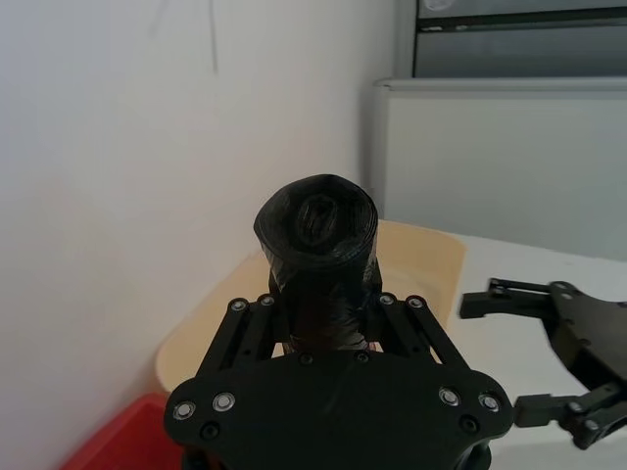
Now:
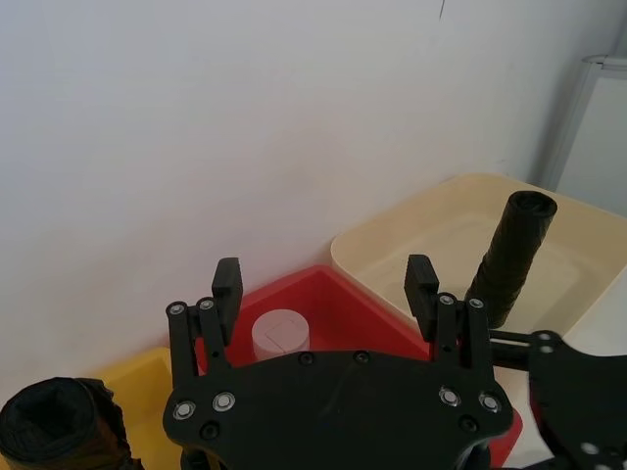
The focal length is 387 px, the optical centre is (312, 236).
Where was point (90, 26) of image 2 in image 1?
out of view
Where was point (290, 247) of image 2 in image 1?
[94, 387]
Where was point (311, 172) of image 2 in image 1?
[95, 289]
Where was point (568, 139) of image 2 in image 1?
[381, 155]
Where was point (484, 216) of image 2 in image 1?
hidden
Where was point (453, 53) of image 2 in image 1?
[245, 104]
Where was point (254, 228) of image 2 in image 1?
[19, 397]
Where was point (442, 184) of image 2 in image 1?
hidden
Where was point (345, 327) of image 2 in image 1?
hidden
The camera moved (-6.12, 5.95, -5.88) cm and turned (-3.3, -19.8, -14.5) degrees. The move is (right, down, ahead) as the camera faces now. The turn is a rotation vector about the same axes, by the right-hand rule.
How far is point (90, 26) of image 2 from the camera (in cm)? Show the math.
In image 1: out of view, so can't triangulate
Estimated depth ≈ 22.8 cm
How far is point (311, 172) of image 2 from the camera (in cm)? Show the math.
In image 1: (95, 289)
Lens distortion: small
Corrected for the turn = (95, 289) rotated by (3.3, 19.8, 14.5) degrees = (244, 228)
Shift in x = 244 - 311 = -67 px
Pixels from centre = 244 - 312 = -68 px
Depth = (focal length · move right - pixels from centre · move ahead) / shift = (387 · (-6.12) - (-68) · (-5.88)) / (-67) = (-2368.44 - 399.84) / (-67) = -2768.28 / (-67) = 41.3 cm
